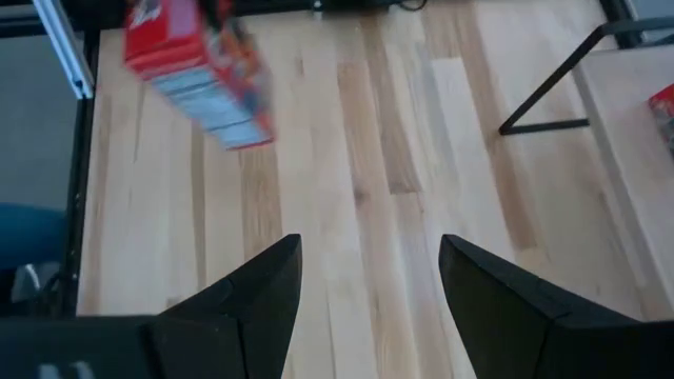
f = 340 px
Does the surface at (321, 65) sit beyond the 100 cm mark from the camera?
No.
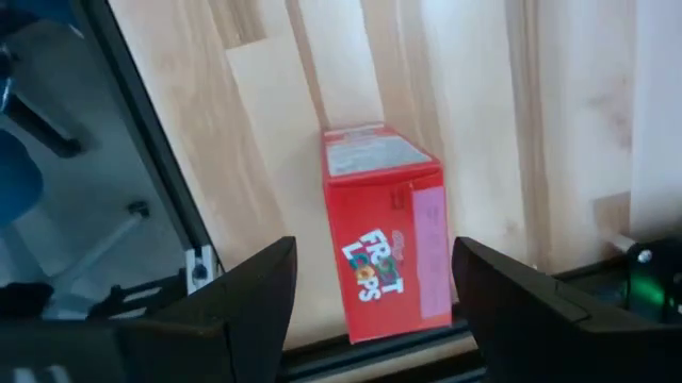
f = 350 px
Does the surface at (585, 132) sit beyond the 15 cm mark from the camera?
Yes.
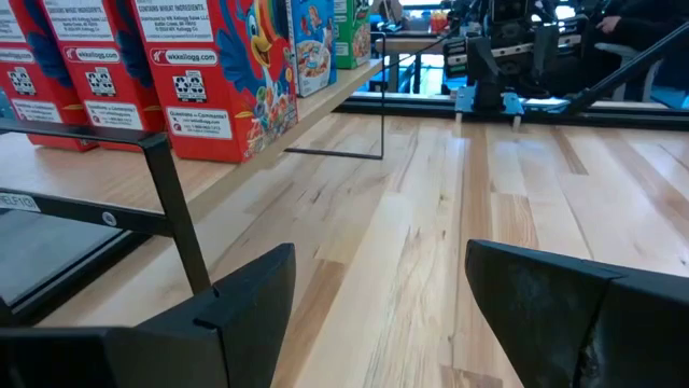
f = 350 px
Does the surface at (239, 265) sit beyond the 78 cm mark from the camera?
No.
